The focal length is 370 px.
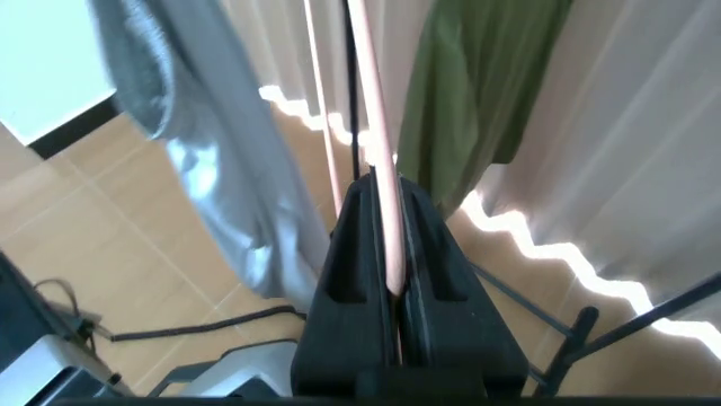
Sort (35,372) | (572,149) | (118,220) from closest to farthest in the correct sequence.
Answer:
(35,372)
(572,149)
(118,220)

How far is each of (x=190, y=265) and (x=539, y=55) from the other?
1163mm

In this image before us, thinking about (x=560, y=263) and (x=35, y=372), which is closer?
(x=35, y=372)

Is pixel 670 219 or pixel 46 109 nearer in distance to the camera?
pixel 670 219

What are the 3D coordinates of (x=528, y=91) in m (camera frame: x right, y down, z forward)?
(0.314, -0.205, 0.670)

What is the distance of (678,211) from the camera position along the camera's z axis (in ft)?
2.631

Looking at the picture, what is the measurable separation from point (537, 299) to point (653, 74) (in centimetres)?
62.6

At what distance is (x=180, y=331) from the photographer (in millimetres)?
1118

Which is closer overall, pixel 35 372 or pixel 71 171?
pixel 35 372

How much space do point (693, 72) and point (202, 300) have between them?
130.1cm

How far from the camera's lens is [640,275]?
1015mm

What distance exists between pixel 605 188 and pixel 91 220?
1681mm

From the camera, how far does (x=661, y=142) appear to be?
0.705m

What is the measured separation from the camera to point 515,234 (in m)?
1.110

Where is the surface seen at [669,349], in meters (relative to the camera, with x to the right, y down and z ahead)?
(0.831, 0.390, 0.964)

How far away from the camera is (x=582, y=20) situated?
61.9cm

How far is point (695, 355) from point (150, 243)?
1.685 metres

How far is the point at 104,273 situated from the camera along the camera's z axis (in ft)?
4.087

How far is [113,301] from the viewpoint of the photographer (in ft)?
3.893

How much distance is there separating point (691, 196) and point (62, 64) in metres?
2.154

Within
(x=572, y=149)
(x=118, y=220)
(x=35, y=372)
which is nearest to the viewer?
(x=35, y=372)

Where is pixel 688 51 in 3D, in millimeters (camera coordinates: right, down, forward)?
(524, -241, 573)

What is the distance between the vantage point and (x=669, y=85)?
62.3 centimetres
